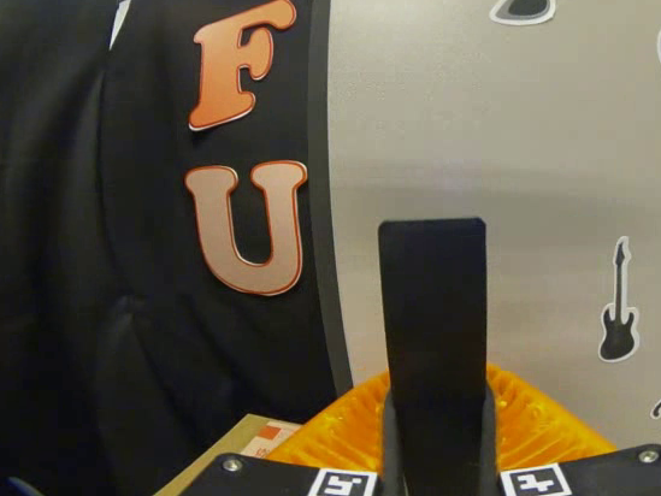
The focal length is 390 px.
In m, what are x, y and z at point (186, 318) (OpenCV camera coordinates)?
(-0.350, 0.194, 0.885)

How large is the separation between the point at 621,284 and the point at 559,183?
5.8 cm

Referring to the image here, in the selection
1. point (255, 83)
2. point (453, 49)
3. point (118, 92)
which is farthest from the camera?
point (118, 92)

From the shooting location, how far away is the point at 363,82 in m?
0.14

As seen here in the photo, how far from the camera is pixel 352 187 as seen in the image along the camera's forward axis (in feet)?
0.51

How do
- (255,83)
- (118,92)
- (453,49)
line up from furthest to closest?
(118,92), (255,83), (453,49)

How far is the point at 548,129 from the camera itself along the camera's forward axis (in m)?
0.13

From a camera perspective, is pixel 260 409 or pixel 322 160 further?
pixel 260 409

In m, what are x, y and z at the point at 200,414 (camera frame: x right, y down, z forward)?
(-0.377, 0.510, 0.935)

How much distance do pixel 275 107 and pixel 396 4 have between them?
0.62 metres

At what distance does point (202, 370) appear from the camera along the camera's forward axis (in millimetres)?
906

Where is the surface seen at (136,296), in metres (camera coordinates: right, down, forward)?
(-0.483, 0.146, 0.881)

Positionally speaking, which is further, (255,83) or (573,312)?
(255,83)

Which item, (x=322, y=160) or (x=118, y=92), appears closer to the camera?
(x=322, y=160)

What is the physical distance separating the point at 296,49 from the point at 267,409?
903mm

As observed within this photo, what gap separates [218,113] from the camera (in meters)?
0.75

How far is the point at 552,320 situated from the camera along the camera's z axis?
0.467 feet

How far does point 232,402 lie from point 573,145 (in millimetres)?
992

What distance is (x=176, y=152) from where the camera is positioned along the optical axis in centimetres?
80.2

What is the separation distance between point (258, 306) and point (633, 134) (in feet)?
2.51

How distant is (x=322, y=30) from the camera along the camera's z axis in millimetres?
147

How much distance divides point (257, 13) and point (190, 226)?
0.54 metres

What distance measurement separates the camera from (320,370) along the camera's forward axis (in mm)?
791
